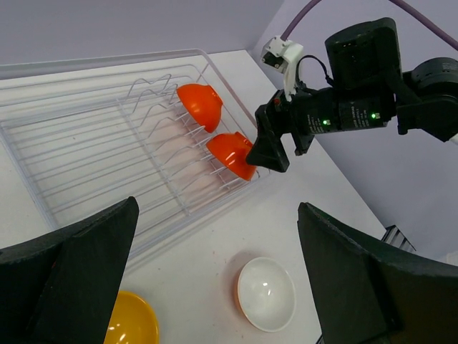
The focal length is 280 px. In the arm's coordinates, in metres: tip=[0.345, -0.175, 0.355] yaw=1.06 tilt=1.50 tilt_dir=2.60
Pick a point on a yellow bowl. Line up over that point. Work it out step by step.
Yellow bowl: at (132, 325)
Spot straight below the gripper: (124, 298)
Offset right in the picture ≈ 0.020 m
Offset up in the picture ≈ -0.028 m
Picture right, in the arm's axes = (cos(yaw), sin(yaw)) = (cos(1.06), sin(1.06)) = (0.489, 0.872)
Picture up, in the arm's axes = (-sin(yaw), cos(yaw)) = (-0.872, 0.489)
Move = offset right * picture right + offset up * picture up = 0.020 * (0.489, 0.872) + (-0.028) * (-0.872, 0.489) = (0.034, 0.004) m
Goal = tip + move = (0.345, -0.175) + (0.034, 0.004) = (0.379, -0.171) m
Length of the move = sqrt(0.034^2 + 0.004^2) = 0.034 m
Lined up before moving (within 0.02 m)? 0.034 >= 0.02, so no
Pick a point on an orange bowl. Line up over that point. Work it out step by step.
Orange bowl: at (201, 100)
Spot straight below the gripper: (124, 298)
Offset right in the picture ≈ 0.055 m
Offset up in the picture ≈ 0.345 m
Picture right, in the arm's axes = (cos(yaw), sin(yaw)) = (cos(1.06), sin(1.06)) = (0.489, 0.872)
Picture up, in the arm's axes = (-sin(yaw), cos(yaw)) = (-0.872, 0.489)
Move = offset right * picture right + offset up * picture up = 0.055 * (0.489, 0.872) + 0.345 * (-0.872, 0.489) = (-0.274, 0.217) m
Goal = tip + move = (0.345, -0.175) + (-0.274, 0.217) = (0.071, 0.042) m
Length of the move = sqrt((-0.274)^2 + 0.217^2) = 0.350 m
Lined up before moving (within 0.02 m)? 0.350 >= 0.02, so no
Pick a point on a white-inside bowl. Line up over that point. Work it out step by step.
White-inside bowl: at (266, 293)
Spot straight below the gripper: (124, 298)
Offset right in the picture ≈ 0.258 m
Offset up in the picture ≈ 0.045 m
Picture right, in the arm's axes = (cos(yaw), sin(yaw)) = (cos(1.06), sin(1.06)) = (0.489, 0.872)
Picture up, in the arm's axes = (-sin(yaw), cos(yaw)) = (-0.872, 0.489)
Move = offset right * picture right + offset up * picture up = 0.258 * (0.489, 0.872) + 0.045 * (-0.872, 0.489) = (0.087, 0.247) m
Goal = tip + move = (0.345, -0.175) + (0.087, 0.247) = (0.432, 0.072) m
Length of the move = sqrt(0.087^2 + 0.247^2) = 0.262 m
Lined up before moving (within 0.02 m)? 0.262 >= 0.02, so no
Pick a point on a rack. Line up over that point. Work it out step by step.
Rack: at (94, 137)
Spot straight below the gripper: (124, 298)
Offset right in the picture ≈ -0.104 m
Offset up in the picture ≈ 0.268 m
Picture right, in the arm's axes = (cos(yaw), sin(yaw)) = (cos(1.06), sin(1.06)) = (0.489, 0.872)
Picture up, in the arm's axes = (-sin(yaw), cos(yaw)) = (-0.872, 0.489)
Move = offset right * picture right + offset up * picture up = -0.104 * (0.489, 0.872) + 0.268 * (-0.872, 0.489) = (-0.285, 0.040) m
Goal = tip + move = (0.345, -0.175) + (-0.285, 0.040) = (0.060, -0.135) m
Length of the move = sqrt((-0.285)^2 + 0.040^2) = 0.288 m
Lined up before moving (within 0.02 m)? 0.288 >= 0.02, so no
